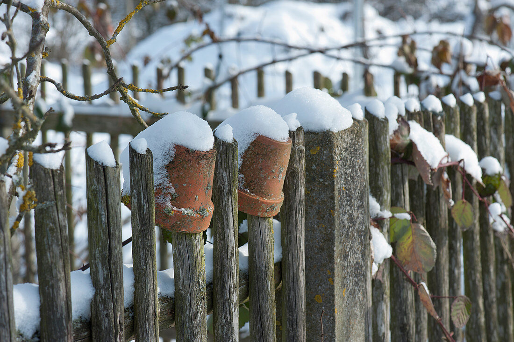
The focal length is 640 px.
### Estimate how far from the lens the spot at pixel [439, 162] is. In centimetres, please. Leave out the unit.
138.8

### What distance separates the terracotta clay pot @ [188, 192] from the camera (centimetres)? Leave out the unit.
95.4

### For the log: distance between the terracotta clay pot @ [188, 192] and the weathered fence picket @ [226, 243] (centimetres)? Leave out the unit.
12.4

